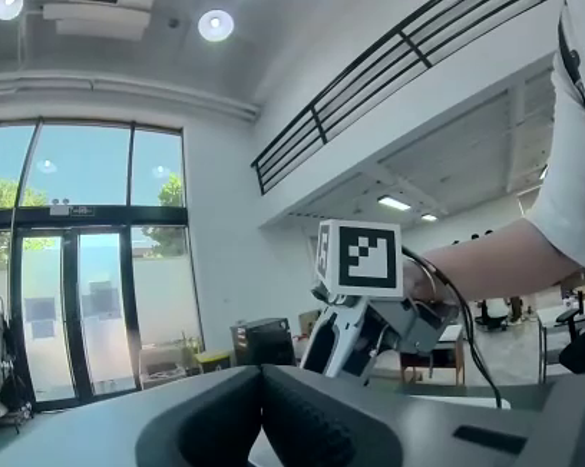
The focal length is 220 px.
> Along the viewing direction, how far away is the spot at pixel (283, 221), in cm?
From the viewpoint of this photo, the spot at pixel (283, 221) is 505.0 cm away.
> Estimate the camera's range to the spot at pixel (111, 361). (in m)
The distance between the lens and the spot at pixel (111, 361) is 2.246 m.
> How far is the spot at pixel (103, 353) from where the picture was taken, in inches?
The spot at pixel (103, 353) appears at a camera distance of 87.6 in.
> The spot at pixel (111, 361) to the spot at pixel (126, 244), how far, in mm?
The distance separating the spot at pixel (111, 361) and the spot at pixel (126, 244) is roughly 1942 mm.
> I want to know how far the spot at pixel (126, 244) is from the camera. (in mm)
From the viewpoint of this photo, the spot at pixel (126, 244) is 2976 mm away.
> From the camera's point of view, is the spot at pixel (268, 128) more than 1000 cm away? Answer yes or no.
No
